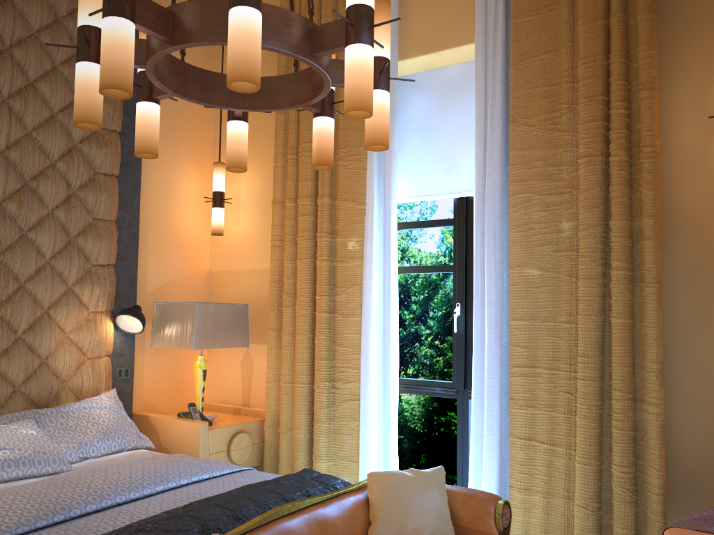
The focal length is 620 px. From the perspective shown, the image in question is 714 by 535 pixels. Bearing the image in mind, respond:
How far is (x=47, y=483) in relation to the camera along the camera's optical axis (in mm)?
2665

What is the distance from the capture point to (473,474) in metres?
3.45

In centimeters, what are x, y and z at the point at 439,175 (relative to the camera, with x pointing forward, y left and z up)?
(402, -54, 68)

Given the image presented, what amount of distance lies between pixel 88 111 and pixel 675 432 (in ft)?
9.53

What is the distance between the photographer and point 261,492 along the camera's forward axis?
8.53 ft

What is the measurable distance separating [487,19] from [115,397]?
317 centimetres

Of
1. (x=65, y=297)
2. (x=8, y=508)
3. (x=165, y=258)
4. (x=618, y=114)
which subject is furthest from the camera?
(x=165, y=258)

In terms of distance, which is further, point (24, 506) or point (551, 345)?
point (551, 345)

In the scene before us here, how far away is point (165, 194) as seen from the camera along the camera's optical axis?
175 inches

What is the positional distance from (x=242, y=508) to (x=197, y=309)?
1.73 metres

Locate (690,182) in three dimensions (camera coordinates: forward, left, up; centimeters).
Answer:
(303, -163, 48)

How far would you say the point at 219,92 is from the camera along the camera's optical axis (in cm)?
235

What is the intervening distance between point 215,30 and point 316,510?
1748 mm

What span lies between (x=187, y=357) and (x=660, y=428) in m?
3.19

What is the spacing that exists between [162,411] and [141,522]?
7.44 feet

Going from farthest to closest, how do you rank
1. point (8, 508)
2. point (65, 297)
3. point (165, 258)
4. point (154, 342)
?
point (165, 258) > point (154, 342) > point (65, 297) > point (8, 508)

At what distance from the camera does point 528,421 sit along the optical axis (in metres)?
3.25

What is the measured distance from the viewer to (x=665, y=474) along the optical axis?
3015 mm

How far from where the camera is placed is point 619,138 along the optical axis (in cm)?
301

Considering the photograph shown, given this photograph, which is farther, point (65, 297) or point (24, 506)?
point (65, 297)

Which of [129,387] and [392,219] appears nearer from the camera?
[392,219]

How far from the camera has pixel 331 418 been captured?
3.92 m

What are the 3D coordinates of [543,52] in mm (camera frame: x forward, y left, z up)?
(3311, -999, 1222)
